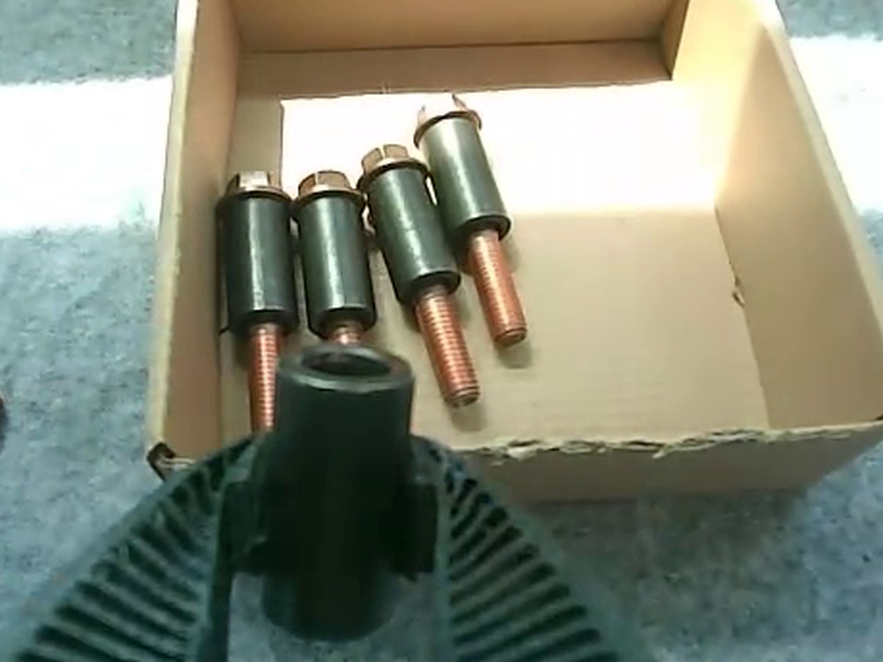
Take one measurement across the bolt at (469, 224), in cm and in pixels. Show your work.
Actual span: about 1.7 cm
Endpoints: (447, 232), (507, 211)
Span in pixels = sqrt((507 - 447)^2 + (232 - 211)^2) = 64 px
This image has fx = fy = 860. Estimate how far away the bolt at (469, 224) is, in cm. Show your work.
Distance from the camera = focal length * actual span / span in pixels = 860 * 1.7 / 64 = 22.8 cm
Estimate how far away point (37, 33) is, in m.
0.285
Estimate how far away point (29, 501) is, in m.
0.206
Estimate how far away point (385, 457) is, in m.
0.121
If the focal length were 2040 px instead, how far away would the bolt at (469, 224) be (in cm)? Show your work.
Distance from the camera = focal length * actual span / span in pixels = 2040 * 1.7 / 64 = 54.2 cm
